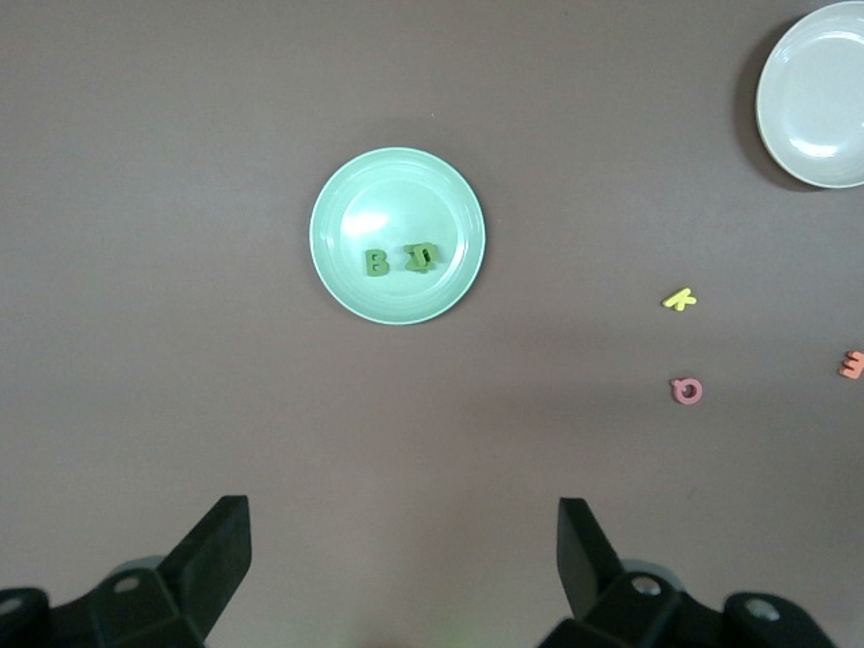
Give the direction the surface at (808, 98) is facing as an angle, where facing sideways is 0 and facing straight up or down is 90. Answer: approximately 88 degrees
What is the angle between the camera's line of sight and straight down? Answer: approximately 7 degrees
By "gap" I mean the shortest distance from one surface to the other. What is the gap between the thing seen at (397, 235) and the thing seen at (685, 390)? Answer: approximately 0.28m
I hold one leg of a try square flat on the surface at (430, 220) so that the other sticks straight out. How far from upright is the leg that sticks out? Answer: approximately 1 degree
